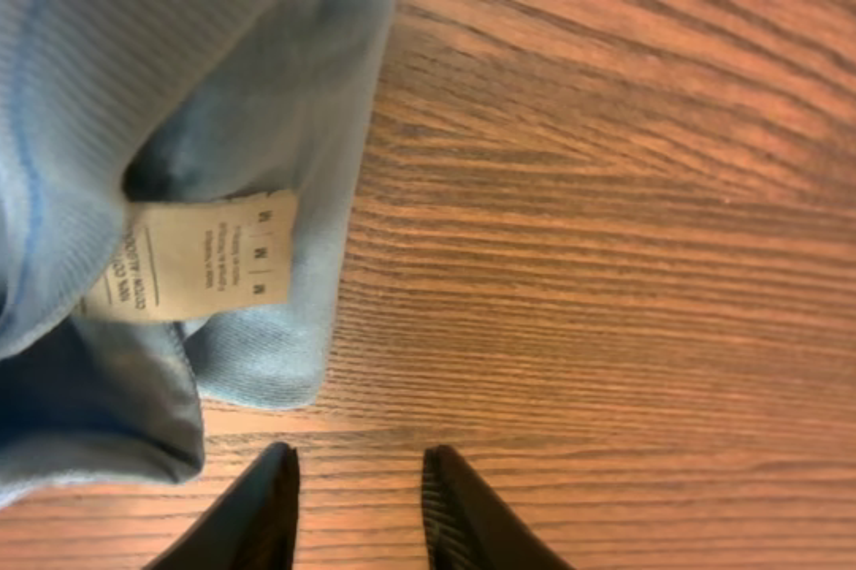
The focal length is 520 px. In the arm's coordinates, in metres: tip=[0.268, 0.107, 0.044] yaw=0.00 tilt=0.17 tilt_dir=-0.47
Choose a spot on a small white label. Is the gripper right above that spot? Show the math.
Small white label: pixel (175, 260)
Where the gripper would land: (333, 342)
Offset right in the picture ~ -0.030 m
Offset up in the picture ~ 0.036 m
Picture right, in the arm's axes = (cos(yaw), sin(yaw)) = (cos(0.00), sin(0.00)) = (1.000, 0.000)
Picture up, in the arm's axes = (-sin(yaw), cos(yaw)) = (0.000, 1.000)
Move = offset right * picture right + offset up * picture up = -0.030 * (1.000, 0.000) + 0.036 * (0.000, 1.000) = (-0.030, 0.036) m
Target = tip + move = (0.268, 0.107) + (-0.030, 0.036) = (0.238, 0.143) m
Distance to move = sqrt((-0.030)**2 + 0.036**2) = 0.047 m
Lined up (within 0.02 m)? 0.047 >= 0.02, so no
